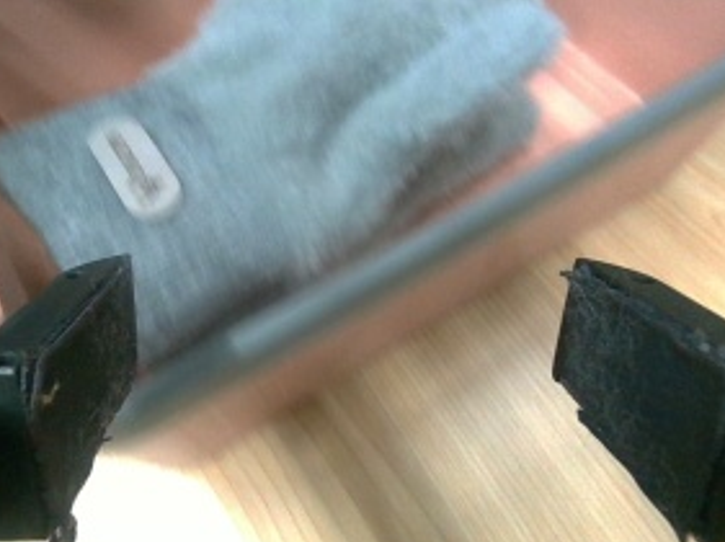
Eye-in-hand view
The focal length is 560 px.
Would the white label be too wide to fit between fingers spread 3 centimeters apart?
no

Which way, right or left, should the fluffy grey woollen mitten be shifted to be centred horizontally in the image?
right

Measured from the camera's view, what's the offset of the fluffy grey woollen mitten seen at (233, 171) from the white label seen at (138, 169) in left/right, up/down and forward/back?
right: 2.7 centimeters / down: 0.0 centimeters / forward: 0.2 centimeters

